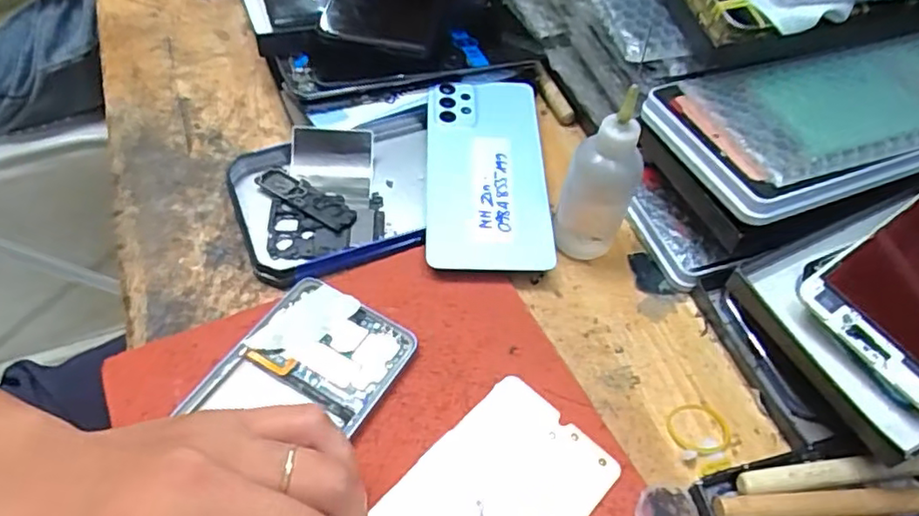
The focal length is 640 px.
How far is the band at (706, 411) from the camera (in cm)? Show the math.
Opposite edges: (666, 429), (730, 429)
True size: about 3.1 cm
Size in the image = 730 - 666 = 64 px
Distance from the camera = focal length * true size / size in the image = 640 * 3.1 / 64 = 31.0 cm
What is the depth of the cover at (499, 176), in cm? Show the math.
Opposite edges: (490, 82), (490, 270)
True size: about 11.3 cm
Size in the image = 270 - 82 = 188 px
Distance from the camera = focal length * true size / size in the image = 640 * 11.3 / 188 = 38.5 cm
